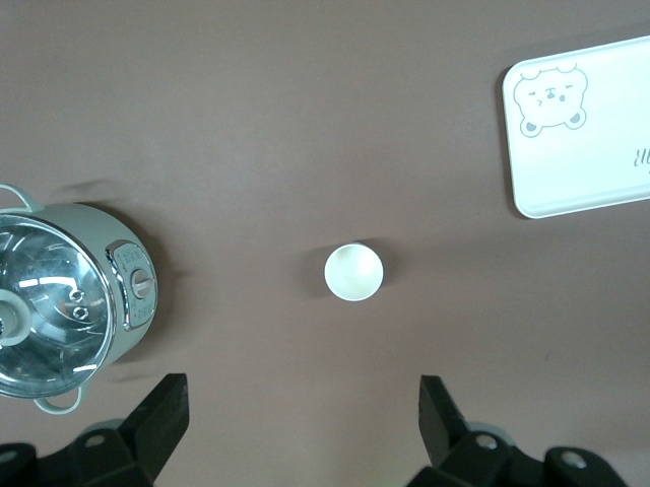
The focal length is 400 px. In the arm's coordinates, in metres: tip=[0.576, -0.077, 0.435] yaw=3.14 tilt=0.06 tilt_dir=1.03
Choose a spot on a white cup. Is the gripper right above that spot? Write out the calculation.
White cup: pixel (352, 268)
Spot straight below the gripper: (330, 249)
Error right in the image ~ 0.034 m
Error up in the image ~ -0.029 m
Image right, in the arm's axes = (cos(yaw), sin(yaw)) = (cos(3.14), sin(3.14)) = (-1.000, 0.002)
Image up, in the arm's axes = (-sin(yaw), cos(yaw)) = (-0.002, -1.000)
Move = error right * image right + error up * image up = 0.034 * (-1.000, 0.002) + (-0.029) * (-0.002, -1.000) = (-0.034, 0.029) m
Target = tip + move = (0.576, -0.077) + (-0.034, 0.029) = (0.542, -0.048) m
Distance to move = sqrt((-0.034)**2 + 0.029**2) = 0.045 m
Lined up (within 0.02 m)? 0.045 >= 0.02, so no
